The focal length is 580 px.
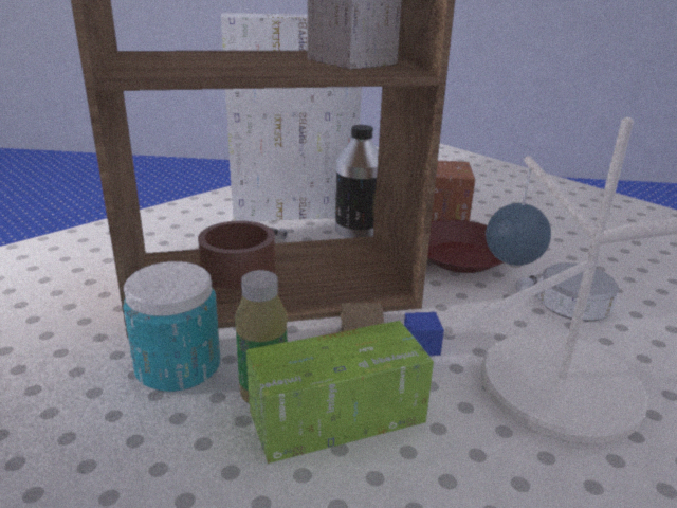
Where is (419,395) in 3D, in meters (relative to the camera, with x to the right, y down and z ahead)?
(0.068, 0.119, 0.490)

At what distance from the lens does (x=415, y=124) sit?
2.066 feet

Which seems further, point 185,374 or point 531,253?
point 531,253

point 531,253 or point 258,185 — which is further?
point 258,185

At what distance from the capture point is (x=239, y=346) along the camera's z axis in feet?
1.650

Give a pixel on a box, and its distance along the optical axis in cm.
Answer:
(284, 130), 82.8 cm

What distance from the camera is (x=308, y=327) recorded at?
2.084 feet

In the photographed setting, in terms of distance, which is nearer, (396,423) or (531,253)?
(396,423)

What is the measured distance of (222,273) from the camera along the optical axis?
26.80 inches

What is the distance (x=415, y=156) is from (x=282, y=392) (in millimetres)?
316

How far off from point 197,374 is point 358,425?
0.158m

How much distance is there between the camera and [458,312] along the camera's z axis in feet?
2.199

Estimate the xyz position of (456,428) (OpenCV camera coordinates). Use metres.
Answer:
(0.102, 0.151, 0.505)

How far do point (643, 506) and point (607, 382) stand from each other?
12.9 cm

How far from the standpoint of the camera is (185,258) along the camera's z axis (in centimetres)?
75.4

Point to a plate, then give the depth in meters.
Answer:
[460,247], 0.815 meters

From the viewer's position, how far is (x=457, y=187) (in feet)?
2.751

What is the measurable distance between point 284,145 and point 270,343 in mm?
415

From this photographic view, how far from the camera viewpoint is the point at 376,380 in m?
0.464
